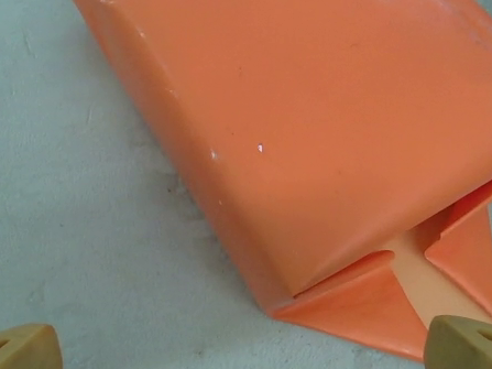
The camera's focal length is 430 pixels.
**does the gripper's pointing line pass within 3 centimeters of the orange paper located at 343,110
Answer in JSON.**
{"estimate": false}

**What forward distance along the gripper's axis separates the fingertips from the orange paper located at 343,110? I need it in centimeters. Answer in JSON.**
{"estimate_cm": 9.3}

